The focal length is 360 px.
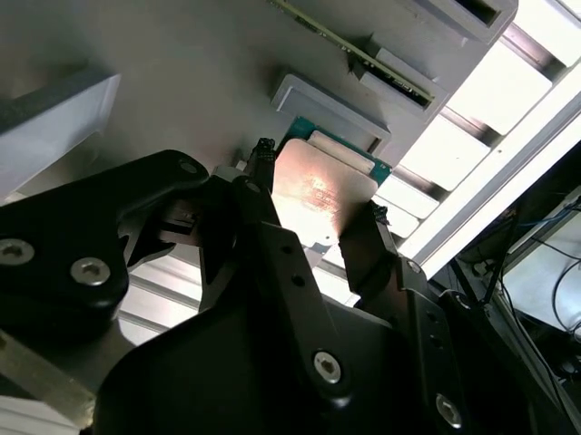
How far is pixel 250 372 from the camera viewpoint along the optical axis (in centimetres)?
6.4

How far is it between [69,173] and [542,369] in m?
1.179

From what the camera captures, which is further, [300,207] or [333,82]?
[333,82]

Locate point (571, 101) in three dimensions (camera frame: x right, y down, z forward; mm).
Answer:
(142, -57, 179)

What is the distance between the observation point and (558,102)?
179 mm

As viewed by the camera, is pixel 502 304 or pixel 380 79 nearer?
pixel 380 79

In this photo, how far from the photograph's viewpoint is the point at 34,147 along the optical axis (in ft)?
0.412

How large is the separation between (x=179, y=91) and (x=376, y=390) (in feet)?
0.510

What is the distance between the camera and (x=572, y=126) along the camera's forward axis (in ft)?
0.607

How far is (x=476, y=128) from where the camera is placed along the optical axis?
7.41 inches

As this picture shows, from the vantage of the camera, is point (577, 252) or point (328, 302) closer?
point (328, 302)

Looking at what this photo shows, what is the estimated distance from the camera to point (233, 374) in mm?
62

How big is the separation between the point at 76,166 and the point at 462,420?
0.210 meters

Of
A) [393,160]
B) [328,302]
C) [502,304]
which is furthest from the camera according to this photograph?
[502,304]

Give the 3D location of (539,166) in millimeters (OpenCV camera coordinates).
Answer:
(139, -28, 198)

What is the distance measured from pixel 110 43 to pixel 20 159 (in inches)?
2.85

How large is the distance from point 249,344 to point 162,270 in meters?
0.195

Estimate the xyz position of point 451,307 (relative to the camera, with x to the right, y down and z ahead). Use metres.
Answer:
(0.047, 0.027, 0.105)

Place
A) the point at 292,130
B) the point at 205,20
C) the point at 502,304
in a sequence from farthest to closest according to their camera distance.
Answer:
the point at 502,304 → the point at 205,20 → the point at 292,130

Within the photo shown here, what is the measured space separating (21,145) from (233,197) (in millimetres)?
75

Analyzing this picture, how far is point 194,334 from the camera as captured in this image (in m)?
0.066

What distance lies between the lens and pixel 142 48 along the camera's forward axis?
0.532ft

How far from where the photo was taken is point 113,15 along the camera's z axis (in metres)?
0.155
